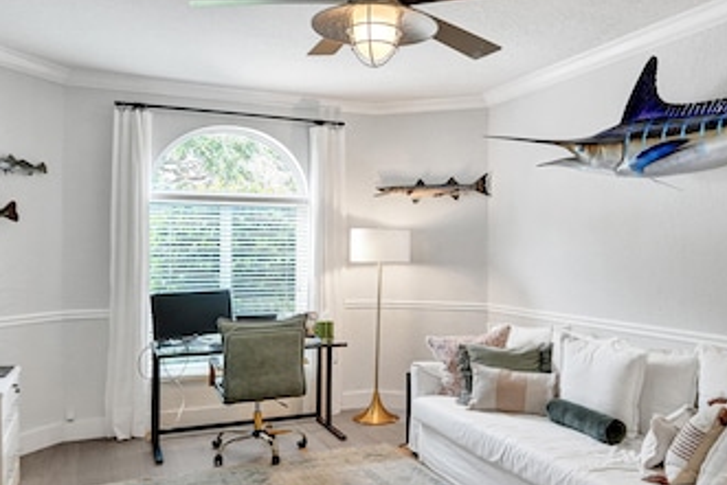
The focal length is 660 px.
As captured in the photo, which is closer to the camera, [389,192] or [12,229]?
[12,229]

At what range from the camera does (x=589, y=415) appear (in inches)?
127

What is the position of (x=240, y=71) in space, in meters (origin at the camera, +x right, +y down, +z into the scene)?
(-0.84, -1.20, 4.72)

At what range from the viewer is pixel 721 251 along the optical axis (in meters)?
3.22

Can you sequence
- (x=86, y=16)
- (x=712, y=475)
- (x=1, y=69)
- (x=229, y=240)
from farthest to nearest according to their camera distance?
(x=229, y=240), (x=1, y=69), (x=86, y=16), (x=712, y=475)

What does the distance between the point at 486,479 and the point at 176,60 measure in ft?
10.7

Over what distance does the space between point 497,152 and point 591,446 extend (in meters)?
2.69

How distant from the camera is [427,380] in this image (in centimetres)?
432

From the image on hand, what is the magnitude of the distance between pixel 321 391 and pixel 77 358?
1.81 m

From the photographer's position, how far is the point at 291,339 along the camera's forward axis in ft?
13.9

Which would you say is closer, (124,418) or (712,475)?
(712,475)

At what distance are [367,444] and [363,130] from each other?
2.56 metres

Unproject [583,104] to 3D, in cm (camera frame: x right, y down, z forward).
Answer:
(143, -90, 419)

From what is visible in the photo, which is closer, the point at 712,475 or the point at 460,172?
the point at 712,475

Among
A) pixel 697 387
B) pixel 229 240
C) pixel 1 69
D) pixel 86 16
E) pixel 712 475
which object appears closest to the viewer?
pixel 712 475

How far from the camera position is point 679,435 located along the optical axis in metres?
2.59

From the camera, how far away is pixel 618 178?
3917 millimetres

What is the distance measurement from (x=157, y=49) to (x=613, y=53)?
9.24 ft

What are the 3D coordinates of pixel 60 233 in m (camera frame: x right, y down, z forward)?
(-2.10, -0.06, 4.80)

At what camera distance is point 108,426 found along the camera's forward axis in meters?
4.88

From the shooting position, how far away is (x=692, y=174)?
338 centimetres

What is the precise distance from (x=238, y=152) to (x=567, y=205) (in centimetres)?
264

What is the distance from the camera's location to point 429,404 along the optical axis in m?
3.99
